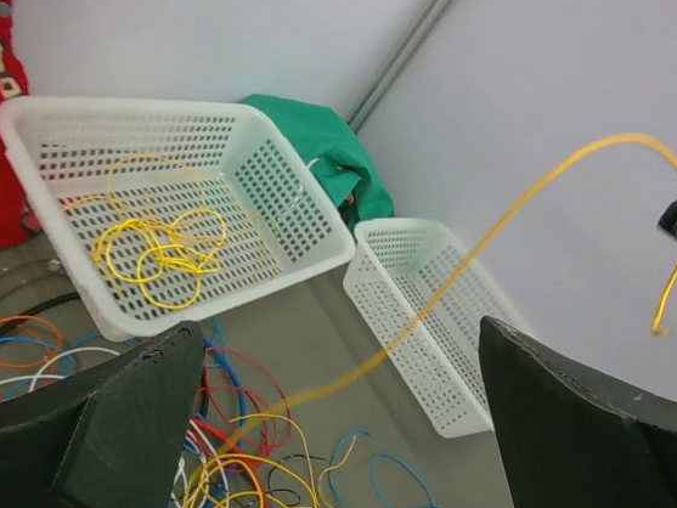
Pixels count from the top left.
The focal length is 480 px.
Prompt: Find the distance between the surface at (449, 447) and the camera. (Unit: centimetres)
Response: 64.1 cm.

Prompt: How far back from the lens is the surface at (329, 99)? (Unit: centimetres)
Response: 89.4 cm.

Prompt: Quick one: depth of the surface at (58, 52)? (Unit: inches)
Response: 22.3 in.

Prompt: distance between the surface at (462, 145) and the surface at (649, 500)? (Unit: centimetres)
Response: 81.4 cm.

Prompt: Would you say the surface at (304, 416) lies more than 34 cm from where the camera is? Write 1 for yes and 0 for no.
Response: 1

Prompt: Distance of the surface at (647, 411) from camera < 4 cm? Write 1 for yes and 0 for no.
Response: 0

